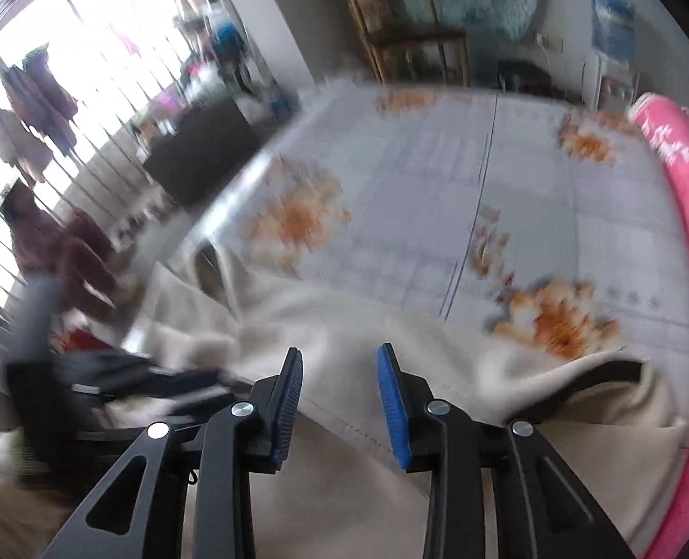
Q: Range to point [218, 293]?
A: It's about 26.0 cm away.
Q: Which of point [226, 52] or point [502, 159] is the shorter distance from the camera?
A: Point [502, 159], by the look of it.
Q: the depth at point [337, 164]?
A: Roughly 33.7 cm.
